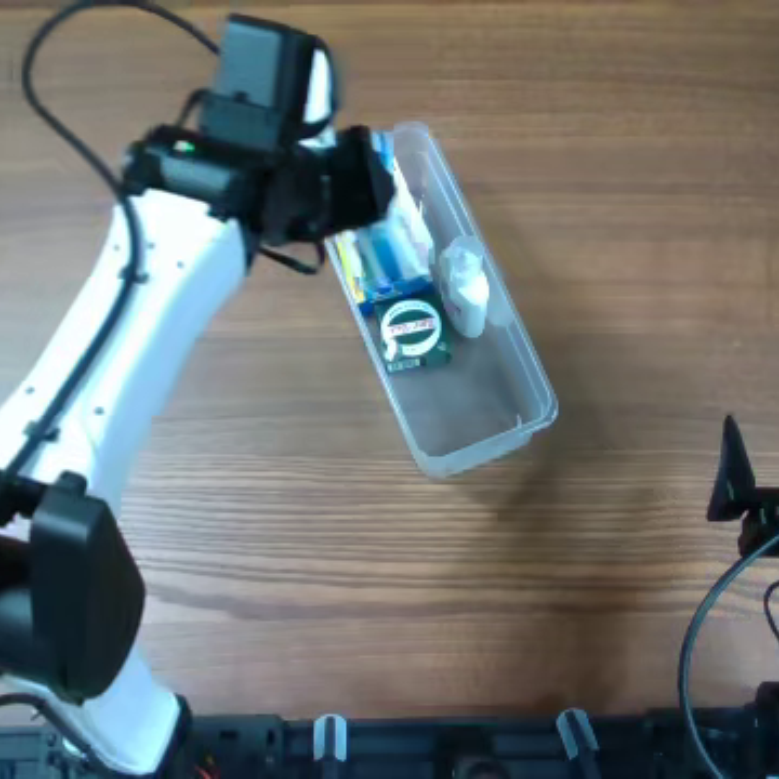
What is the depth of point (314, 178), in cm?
66.1
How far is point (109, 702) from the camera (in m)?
0.567
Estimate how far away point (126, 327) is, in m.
0.480
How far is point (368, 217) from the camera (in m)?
0.701
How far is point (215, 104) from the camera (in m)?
0.591
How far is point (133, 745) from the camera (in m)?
0.632
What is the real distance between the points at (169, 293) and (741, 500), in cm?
42.6
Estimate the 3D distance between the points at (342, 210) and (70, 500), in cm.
34.6
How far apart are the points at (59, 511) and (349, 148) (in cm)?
36.9
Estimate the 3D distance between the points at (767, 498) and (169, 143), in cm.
45.6
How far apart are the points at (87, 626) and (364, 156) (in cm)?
38.6
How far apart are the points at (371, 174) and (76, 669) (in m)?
0.389
